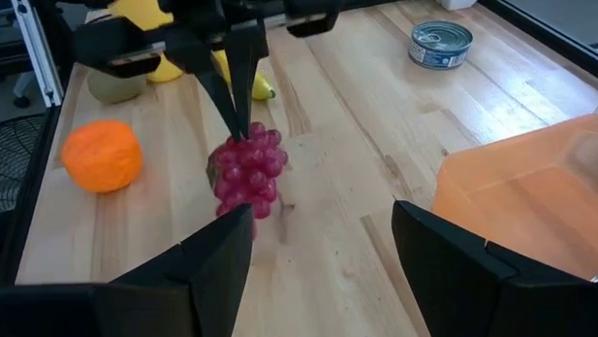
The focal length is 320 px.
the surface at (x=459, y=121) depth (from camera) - 39.0 centimetres.
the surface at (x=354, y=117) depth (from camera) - 40.2 centimetres.
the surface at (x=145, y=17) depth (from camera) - 39.5 centimetres.
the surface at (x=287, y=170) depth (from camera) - 35.1 centimetres.
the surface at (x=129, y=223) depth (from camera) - 31.6 centimetres.
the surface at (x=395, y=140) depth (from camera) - 37.3 centimetres.
